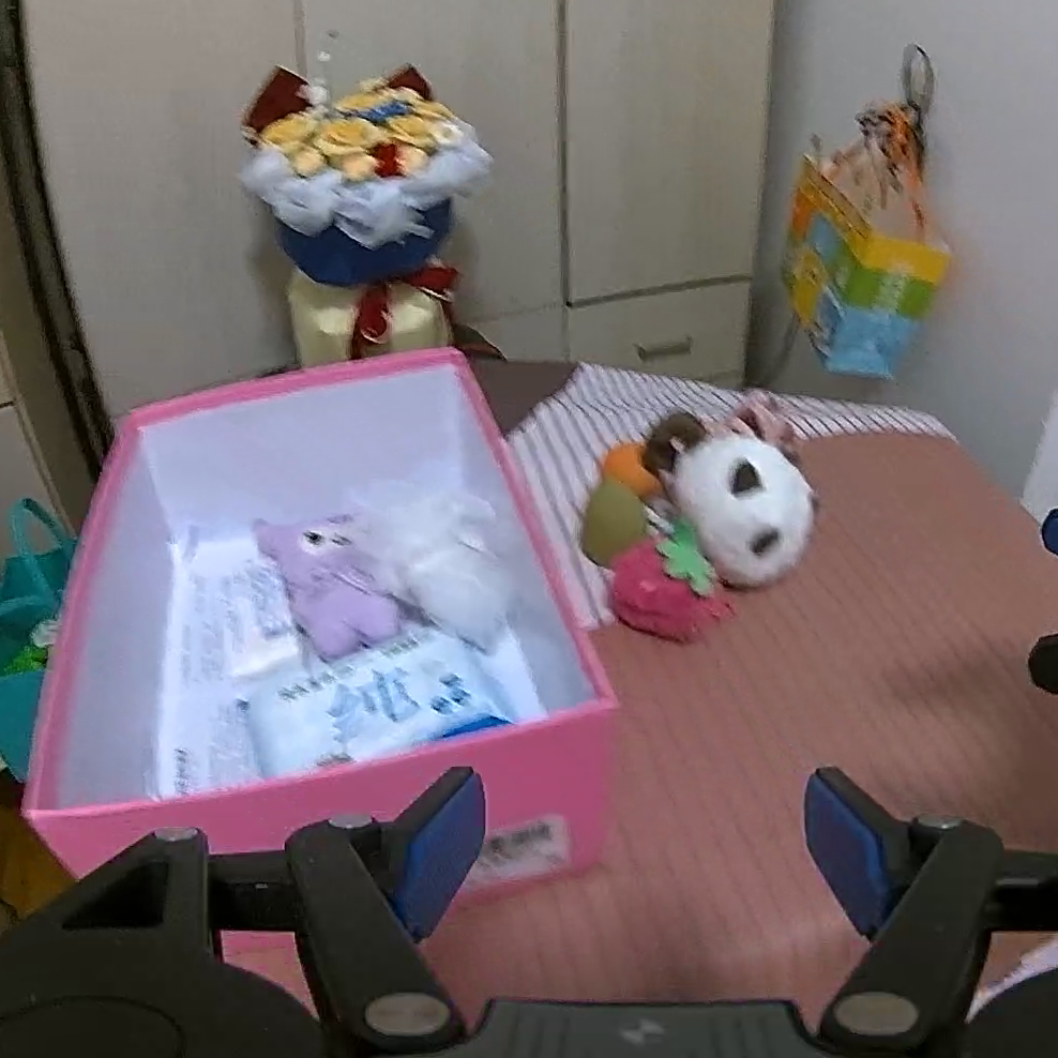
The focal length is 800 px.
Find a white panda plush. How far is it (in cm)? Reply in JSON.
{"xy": [743, 498], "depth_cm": 42.7}
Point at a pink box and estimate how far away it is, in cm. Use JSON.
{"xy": [208, 465], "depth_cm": 42.9}
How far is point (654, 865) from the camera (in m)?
0.33
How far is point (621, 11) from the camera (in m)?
0.90
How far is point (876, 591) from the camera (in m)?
0.47
